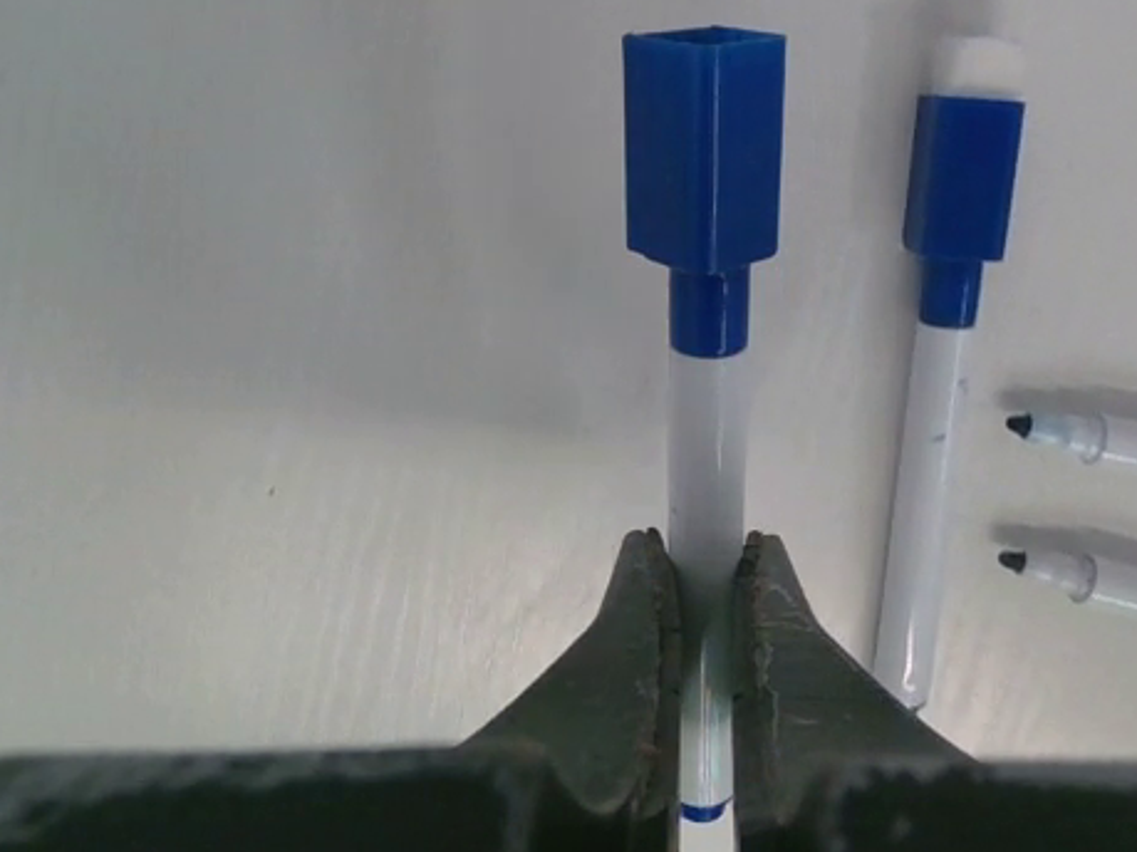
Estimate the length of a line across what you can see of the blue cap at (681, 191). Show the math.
True span ≈ 1.6 cm
Endpoints: (627, 191), (779, 191)
Span in the image = 779 - 627 = 152 px
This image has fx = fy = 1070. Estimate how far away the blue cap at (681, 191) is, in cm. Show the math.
Distance from the camera = focal length * true span / span in the image = 1070 * 1.6 / 152 = 11.3 cm
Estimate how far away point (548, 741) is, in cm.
7.7
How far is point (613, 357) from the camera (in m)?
0.167
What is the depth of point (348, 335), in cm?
16.0
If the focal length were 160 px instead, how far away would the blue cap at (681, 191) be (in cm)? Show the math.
Distance from the camera = focal length * true span / span in the image = 160 * 1.6 / 152 = 1.7 cm
